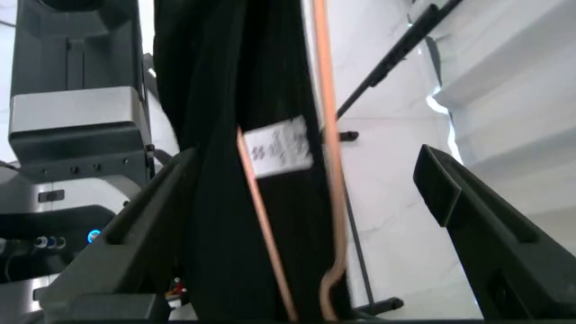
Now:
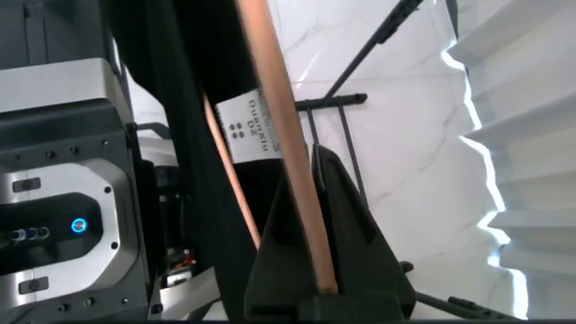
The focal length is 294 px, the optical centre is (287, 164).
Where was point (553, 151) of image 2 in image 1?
[531, 192]
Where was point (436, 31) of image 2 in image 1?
[421, 78]
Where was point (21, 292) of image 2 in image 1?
[34, 298]
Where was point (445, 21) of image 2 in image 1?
[430, 69]
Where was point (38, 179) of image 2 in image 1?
[62, 191]
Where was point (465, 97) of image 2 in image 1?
[449, 139]
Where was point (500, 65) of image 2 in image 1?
[480, 111]
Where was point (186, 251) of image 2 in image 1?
[177, 279]
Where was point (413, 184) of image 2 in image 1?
[402, 219]
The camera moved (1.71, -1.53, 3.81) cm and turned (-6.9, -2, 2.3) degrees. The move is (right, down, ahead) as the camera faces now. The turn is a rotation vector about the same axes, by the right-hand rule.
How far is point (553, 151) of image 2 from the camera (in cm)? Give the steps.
Same point in image 1: (531, 192)
Lens distortion: small
Corrected for the turn = (531, 192) rotated by (6.9, 2, -2.3) degrees = (549, 147)
Parallax in x = 549 - 553 = -4 px, too small to triangulate
Depth ≈ 110.3 cm
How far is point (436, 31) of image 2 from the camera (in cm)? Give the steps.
Same point in image 1: (421, 78)
Lens distortion: small
Corrected for the turn = (421, 78) rotated by (6.9, 2, -2.3) degrees = (436, 30)
Parallax in y = 30 - 31 = -1 px, too small to triangulate
Depth ≈ 144.3 cm
